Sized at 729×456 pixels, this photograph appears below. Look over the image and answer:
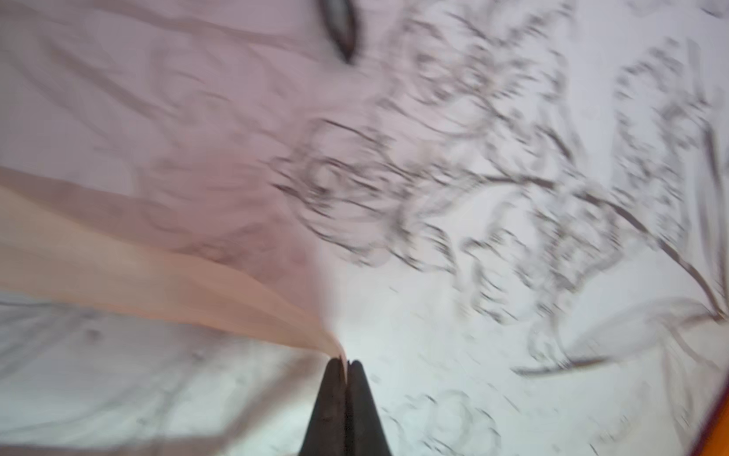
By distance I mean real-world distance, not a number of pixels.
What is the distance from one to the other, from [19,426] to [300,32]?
130 millimetres

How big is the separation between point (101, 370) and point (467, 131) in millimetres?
144

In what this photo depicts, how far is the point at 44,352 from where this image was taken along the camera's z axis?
0.248ft

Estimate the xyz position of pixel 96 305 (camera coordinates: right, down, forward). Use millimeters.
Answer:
(-74, 20, 78)

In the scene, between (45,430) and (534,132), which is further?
(534,132)

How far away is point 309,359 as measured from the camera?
0.112 m

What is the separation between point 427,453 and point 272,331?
0.107 metres

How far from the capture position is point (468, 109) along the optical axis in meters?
0.118

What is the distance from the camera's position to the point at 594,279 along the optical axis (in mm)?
185

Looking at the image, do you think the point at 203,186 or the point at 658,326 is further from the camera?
the point at 658,326

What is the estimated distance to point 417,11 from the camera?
0.099 metres

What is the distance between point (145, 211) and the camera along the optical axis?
78mm

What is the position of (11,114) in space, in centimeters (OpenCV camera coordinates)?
(-8.3, -2.5, 6.2)

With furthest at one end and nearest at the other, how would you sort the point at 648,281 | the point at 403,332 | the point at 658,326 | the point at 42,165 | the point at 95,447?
the point at 658,326 > the point at 648,281 > the point at 403,332 > the point at 95,447 > the point at 42,165

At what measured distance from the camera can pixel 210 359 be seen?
96 millimetres

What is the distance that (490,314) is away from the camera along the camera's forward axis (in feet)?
0.497

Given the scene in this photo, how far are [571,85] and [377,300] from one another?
0.422 feet
